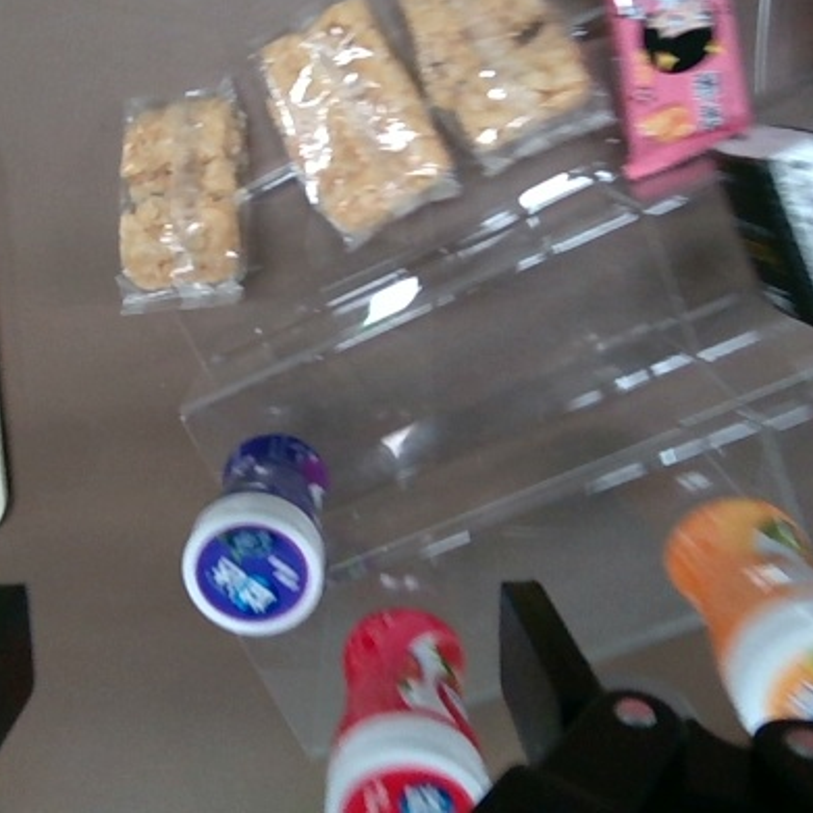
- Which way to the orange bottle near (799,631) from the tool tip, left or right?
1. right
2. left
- 1. right
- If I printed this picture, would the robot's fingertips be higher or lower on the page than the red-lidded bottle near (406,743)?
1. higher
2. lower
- 1. higher
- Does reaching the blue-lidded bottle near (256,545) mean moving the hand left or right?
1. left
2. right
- 1. left
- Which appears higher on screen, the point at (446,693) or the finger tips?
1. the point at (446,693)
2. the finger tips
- 2. the finger tips
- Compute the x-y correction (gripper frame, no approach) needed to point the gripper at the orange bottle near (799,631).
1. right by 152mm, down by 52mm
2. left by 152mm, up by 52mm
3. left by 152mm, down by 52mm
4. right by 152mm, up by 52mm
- 1. right by 152mm, down by 52mm
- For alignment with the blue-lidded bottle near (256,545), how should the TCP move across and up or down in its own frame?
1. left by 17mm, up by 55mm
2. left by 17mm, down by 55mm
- 2. left by 17mm, down by 55mm
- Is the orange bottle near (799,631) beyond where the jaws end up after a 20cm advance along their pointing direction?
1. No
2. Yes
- 1. No
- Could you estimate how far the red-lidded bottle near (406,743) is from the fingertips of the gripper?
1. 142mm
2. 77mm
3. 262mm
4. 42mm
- 1. 142mm
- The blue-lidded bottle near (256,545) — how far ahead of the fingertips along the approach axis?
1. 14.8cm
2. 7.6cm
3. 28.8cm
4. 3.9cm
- 1. 14.8cm
